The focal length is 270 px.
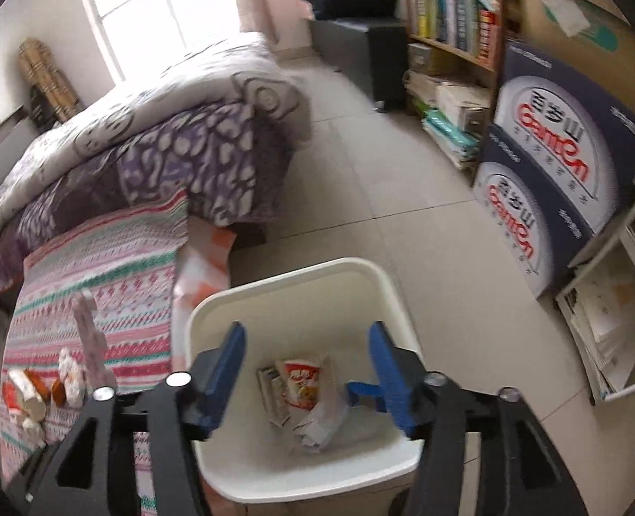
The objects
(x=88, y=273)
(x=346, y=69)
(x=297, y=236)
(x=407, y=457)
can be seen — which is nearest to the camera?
(x=407, y=457)

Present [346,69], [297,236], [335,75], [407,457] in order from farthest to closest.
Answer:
[335,75] > [346,69] > [297,236] > [407,457]

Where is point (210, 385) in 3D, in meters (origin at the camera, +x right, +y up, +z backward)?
(-0.035, -0.042, -0.076)

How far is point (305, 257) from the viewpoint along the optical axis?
2.065 ft

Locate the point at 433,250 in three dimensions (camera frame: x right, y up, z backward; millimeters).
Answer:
(273, 18, -591)

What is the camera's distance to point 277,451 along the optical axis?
343mm

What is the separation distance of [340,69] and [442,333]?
1464 millimetres

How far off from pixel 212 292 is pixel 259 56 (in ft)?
1.994

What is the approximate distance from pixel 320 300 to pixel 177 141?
365 millimetres

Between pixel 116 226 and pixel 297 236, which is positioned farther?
pixel 297 236

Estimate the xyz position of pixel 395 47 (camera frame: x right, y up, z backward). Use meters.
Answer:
(0.293, 0.773, -0.727)

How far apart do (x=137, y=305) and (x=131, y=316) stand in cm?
1.8

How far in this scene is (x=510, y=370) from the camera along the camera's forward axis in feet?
1.332

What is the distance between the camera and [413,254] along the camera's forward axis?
23.34 inches

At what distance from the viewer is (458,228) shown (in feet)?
2.027

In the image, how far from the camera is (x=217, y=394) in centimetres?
7.6

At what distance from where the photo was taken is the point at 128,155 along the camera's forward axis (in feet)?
1.298

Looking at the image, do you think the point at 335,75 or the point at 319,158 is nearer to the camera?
the point at 319,158

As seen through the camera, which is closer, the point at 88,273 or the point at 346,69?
the point at 88,273

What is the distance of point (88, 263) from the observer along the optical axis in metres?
0.349

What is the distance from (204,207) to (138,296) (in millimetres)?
202

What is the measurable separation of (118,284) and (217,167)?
243mm

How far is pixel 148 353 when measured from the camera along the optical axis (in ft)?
0.820
